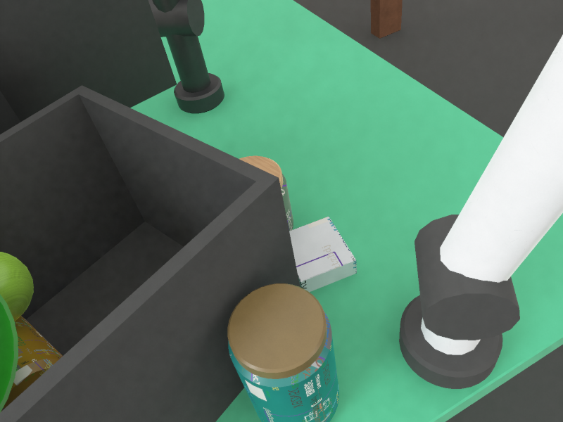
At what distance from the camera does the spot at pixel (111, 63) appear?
0.671 meters
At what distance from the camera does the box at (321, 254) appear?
0.575 meters
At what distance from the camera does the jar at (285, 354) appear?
0.365 meters
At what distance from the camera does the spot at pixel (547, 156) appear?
0.280 meters
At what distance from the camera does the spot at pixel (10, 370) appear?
0.369 meters
